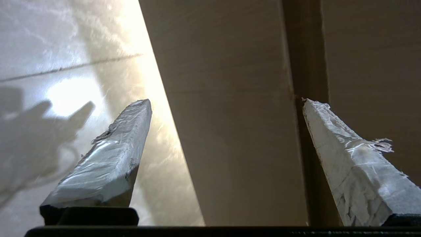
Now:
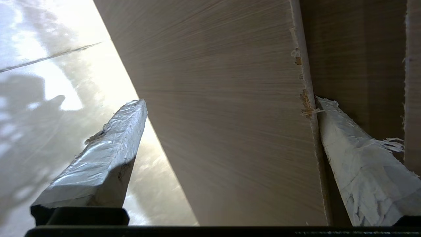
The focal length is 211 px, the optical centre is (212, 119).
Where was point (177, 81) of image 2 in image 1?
[207, 87]
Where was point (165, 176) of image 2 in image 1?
[169, 174]
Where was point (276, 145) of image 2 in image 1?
[268, 127]
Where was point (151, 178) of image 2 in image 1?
[157, 174]
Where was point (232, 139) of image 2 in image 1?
[241, 125]
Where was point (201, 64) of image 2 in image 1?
[226, 77]
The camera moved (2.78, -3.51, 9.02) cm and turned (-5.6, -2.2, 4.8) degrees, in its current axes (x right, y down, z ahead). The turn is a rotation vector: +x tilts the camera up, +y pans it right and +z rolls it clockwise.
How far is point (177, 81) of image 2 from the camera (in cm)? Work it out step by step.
Match in image 1: (207, 87)
Lens distortion: small
Corrected for the turn = (207, 87) rotated by (5.6, 2.2, -4.8) degrees = (211, 66)
Disparity in x = 211 - 177 = 34 px
Pixels from centre = 211 - 212 = -1 px
Depth = (focal length · move right - pixels from centre · move ahead) / disparity = (211 · 2.78 - (-1) · 9.02) / 34 = (586.58 - (-9.02)) / 34 = 595.6 / 34 = 17.5 cm
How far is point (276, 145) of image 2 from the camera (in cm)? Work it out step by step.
Match in image 1: (268, 127)
Lens distortion: small
Corrected for the turn = (268, 127) rotated by (5.6, 2.2, -4.8) degrees = (277, 101)
Disparity in y = 101 - 145 = -44 px
Pixels from centre = 101 - 119 = -18 px
Depth = (focal length · move down - pixels from centre · move ahead) / disparity = (211 · (-3.51) - (-18) · 9.02) / (-44) = (-740.61 - (-162.36)) / (-44) = -578.25 / (-44) = 13.1 cm
